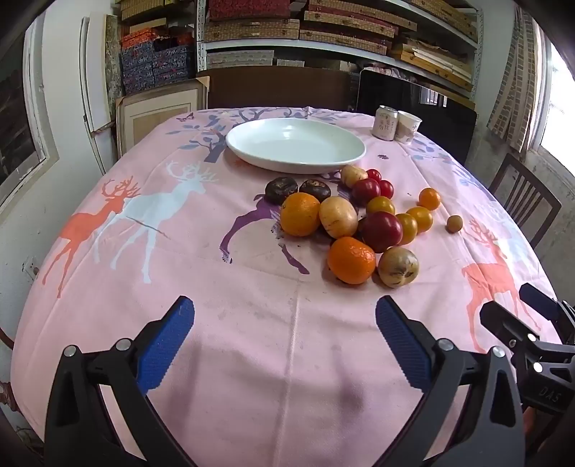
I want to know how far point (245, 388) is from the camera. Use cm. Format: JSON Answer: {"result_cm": 12.8}
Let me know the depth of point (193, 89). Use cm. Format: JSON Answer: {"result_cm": 97.3}
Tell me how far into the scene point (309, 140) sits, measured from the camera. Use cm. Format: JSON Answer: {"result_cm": 43.6}
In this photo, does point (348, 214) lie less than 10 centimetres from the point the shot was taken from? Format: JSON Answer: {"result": false}
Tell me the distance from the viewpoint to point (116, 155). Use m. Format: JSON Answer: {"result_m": 1.132}
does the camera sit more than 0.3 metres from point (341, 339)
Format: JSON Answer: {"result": false}
